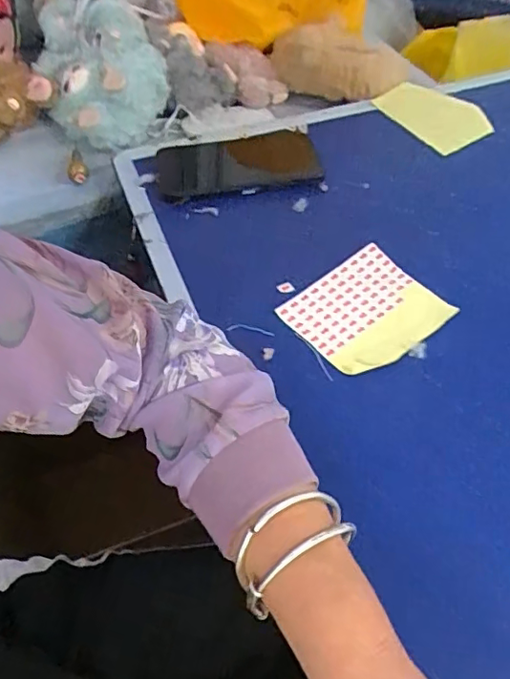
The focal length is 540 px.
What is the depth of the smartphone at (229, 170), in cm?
56.8
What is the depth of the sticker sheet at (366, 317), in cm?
46.3
